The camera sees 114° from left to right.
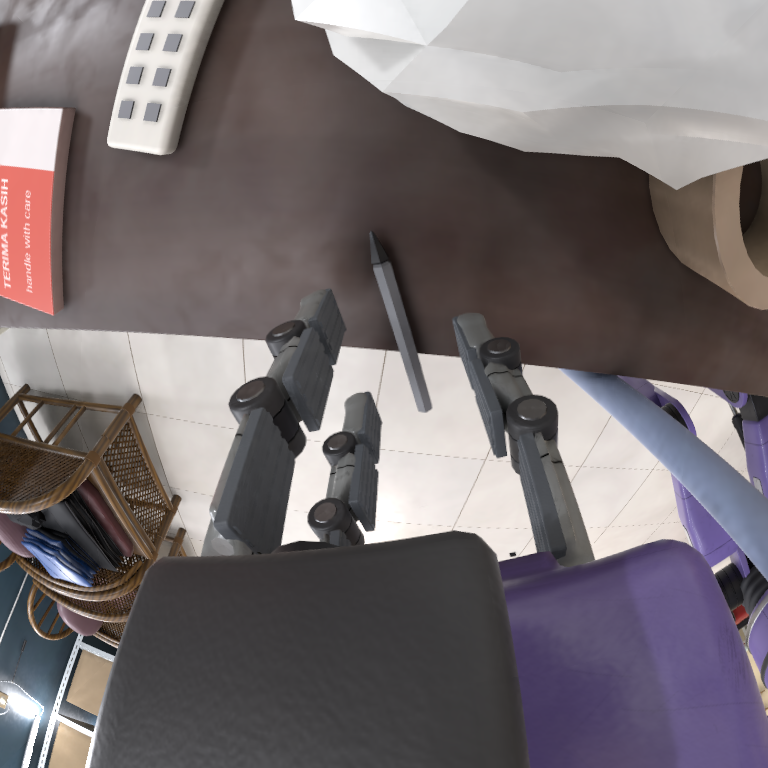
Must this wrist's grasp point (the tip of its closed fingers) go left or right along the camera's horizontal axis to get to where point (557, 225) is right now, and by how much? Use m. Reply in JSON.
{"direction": "right", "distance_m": 0.070}

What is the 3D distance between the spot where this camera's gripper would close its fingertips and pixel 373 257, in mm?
53

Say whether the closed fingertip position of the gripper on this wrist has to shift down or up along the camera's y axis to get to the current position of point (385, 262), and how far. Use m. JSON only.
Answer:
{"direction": "up", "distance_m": 0.049}

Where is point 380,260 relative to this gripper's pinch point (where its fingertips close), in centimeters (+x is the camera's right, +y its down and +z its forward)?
(-1.2, -4.9, 0.6)

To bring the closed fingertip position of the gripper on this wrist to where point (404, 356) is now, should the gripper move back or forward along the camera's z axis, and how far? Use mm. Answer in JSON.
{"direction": "forward", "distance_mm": 34}

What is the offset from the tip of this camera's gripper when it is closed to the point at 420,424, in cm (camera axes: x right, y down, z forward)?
(10.3, 12.9, 103.3)

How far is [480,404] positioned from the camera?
0.13m

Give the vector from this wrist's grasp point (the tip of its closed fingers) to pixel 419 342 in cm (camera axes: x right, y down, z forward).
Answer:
(0.8, -1.7, 3.9)

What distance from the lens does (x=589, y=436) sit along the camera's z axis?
1.22 meters

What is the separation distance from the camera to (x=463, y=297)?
0.585ft

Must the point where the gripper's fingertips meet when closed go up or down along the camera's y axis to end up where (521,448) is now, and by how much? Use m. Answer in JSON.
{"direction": "down", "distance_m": 0.021}

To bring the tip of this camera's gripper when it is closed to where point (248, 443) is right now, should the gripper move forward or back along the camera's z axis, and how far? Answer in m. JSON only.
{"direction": "back", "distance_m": 0.072}

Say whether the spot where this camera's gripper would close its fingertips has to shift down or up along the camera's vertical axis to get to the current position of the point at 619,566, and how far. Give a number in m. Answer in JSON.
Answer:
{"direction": "down", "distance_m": 0.025}

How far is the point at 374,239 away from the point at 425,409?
93 millimetres

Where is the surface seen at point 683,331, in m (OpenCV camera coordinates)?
(0.181, -0.032, 0.183)

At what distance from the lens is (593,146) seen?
0.274 ft

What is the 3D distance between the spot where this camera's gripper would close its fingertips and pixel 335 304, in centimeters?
4.1

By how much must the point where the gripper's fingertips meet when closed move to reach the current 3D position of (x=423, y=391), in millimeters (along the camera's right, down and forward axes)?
(10, 8, 46)
